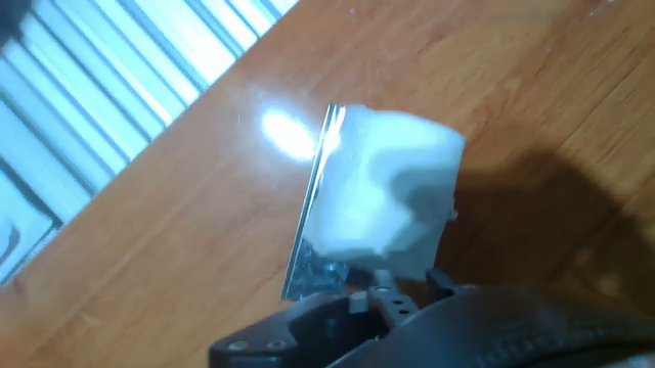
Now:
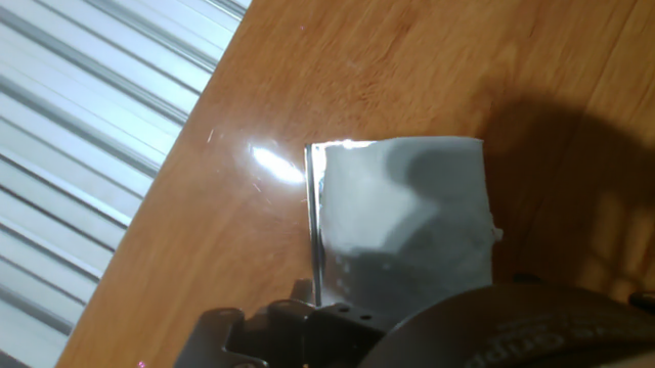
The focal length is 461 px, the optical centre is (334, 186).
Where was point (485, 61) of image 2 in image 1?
[493, 85]
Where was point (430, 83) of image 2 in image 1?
[444, 88]
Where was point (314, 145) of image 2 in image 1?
[336, 107]
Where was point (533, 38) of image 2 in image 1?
[536, 78]
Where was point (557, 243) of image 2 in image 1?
[502, 247]
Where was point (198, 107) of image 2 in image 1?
[253, 47]
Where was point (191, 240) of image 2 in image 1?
[214, 152]
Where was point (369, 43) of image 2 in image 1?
[406, 40]
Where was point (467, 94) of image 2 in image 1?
[470, 106]
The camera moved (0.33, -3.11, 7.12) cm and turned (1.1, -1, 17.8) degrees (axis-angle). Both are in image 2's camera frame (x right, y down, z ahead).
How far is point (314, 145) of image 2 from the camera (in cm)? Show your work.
Same point in image 1: (336, 107)
Lens distortion: small
With the camera's turn undone = (336, 107) rotated by (-1.1, 1, -17.8) degrees = (321, 118)
Disparity in y = 118 − 145 = -27 px
Pixels from centre = 118 − 186 = -68 px
Depth = (focal length × move down − pixels from centre × move ahead) ÷ disparity = (461 × (-3.11) − (-68) × 7.12) ÷ (-27) = (-1433.71 − (-484.16)) ÷ (-27) = -949.55 ÷ (-27) = 35.2 cm
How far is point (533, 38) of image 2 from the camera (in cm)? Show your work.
Same point in image 1: (536, 78)
Lens distortion: small
With the camera's turn undone = (536, 78) rotated by (-1.1, 1, -17.8) degrees = (503, 29)
Disparity in x = 503 − 533 = -30 px
Pixels from centre = 503 − 334 = 169 px
Depth = (focal length × move right − pixels from centre × move ahead) ÷ disparity = (461 × 0.33 − 169 × 7.12) ÷ (-30) = (152.13 − 1203.28) ÷ (-30) = -1051.15 ÷ (-30) = 35.0 cm
